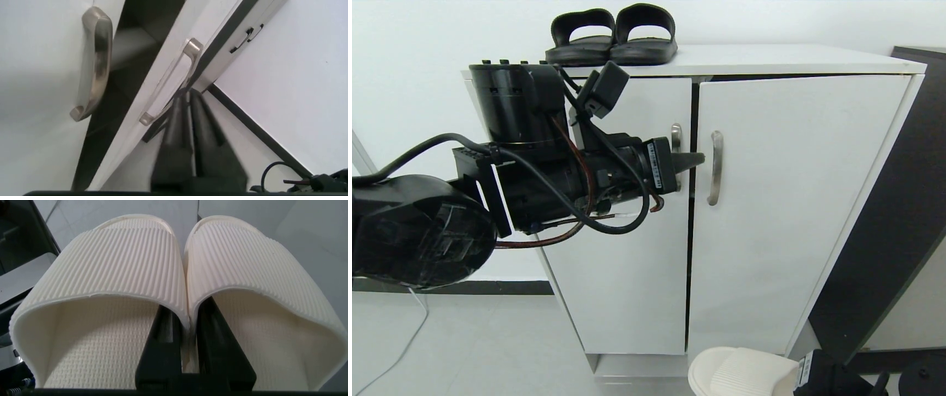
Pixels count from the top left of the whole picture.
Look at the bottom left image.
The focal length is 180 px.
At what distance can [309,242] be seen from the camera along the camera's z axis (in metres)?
0.412

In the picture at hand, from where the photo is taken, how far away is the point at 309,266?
15.79 inches

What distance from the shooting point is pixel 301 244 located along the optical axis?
0.416 metres

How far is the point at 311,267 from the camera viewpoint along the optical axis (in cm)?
39.9

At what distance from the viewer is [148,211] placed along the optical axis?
2.302 ft

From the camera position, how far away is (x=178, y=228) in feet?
2.156

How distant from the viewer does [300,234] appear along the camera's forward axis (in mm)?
420

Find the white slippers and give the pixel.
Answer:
(130, 265)
